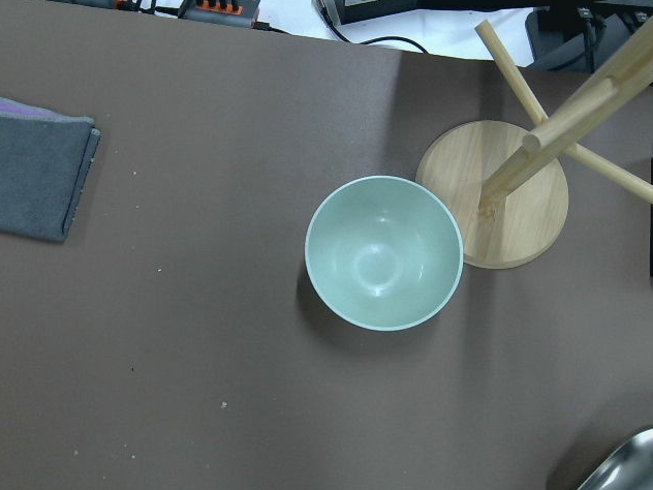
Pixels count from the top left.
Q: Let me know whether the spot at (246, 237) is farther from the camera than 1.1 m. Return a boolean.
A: false
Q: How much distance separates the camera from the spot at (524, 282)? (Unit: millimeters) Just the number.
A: 460
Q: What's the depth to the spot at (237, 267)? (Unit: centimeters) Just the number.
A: 45.7
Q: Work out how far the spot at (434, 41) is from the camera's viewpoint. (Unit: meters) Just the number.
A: 0.631
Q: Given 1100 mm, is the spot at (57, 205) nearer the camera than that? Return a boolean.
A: true
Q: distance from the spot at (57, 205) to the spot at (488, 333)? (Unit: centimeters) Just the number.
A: 42.6
